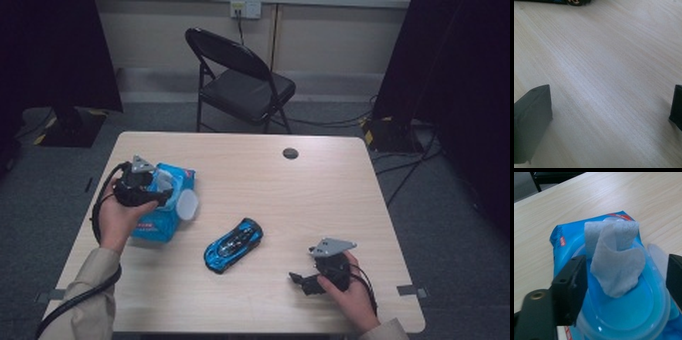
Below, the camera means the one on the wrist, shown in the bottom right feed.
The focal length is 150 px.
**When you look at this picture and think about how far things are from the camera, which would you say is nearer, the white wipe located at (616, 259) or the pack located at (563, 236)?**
The white wipe

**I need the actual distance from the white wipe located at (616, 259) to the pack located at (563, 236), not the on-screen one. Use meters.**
About 0.080 m

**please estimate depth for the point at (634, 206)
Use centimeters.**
About 27.5 cm

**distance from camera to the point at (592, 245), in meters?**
About 0.128 m

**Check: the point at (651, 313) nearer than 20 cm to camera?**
Yes

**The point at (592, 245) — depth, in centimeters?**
About 12.8 cm

